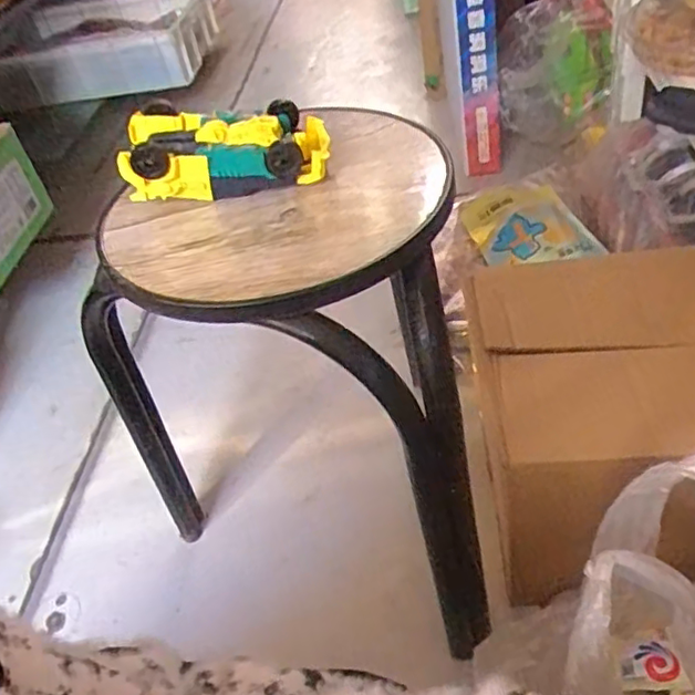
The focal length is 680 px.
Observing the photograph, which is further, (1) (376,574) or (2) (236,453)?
(2) (236,453)

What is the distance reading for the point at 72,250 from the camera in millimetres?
1330

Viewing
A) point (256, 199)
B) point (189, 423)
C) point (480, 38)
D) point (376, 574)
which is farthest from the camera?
point (480, 38)

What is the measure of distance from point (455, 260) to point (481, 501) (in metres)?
0.338

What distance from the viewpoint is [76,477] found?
936 mm

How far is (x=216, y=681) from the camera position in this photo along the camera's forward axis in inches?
12.27

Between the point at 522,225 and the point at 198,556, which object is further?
the point at 522,225

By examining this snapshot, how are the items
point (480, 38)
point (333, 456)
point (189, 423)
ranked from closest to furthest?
point (333, 456), point (189, 423), point (480, 38)

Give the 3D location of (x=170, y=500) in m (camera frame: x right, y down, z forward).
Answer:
(-0.203, 0.176, 0.779)

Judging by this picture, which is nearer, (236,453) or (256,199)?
(256,199)

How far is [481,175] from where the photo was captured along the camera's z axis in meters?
1.313

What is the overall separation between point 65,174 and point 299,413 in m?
1.271

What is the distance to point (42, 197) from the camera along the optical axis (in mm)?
1227

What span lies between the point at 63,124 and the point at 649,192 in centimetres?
150.2

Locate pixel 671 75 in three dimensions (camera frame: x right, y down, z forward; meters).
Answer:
(0.353, -0.296, 0.739)

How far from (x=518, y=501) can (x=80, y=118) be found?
5.119ft

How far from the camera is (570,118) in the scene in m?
1.126

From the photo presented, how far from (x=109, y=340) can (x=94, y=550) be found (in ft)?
1.215

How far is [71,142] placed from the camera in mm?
1785

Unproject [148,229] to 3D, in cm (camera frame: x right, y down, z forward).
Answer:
(-15.5, -9.2, 52.9)

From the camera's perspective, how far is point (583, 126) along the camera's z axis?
1125mm

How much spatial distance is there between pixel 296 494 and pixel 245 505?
65 mm

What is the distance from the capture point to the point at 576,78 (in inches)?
43.04
